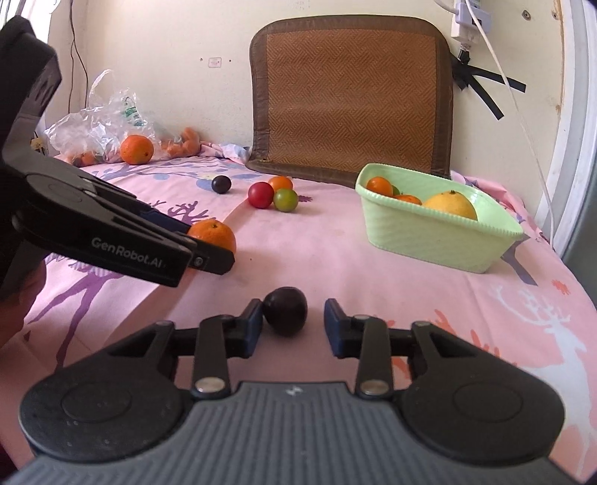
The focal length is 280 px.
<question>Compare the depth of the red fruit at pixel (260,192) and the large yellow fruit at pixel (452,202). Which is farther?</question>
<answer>The red fruit.</answer>
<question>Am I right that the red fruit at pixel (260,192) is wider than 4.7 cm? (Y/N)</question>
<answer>N.</answer>
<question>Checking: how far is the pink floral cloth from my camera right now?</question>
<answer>Approximately 15.5 cm.</answer>
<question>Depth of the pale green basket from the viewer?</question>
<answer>Approximately 21.9 cm.</answer>
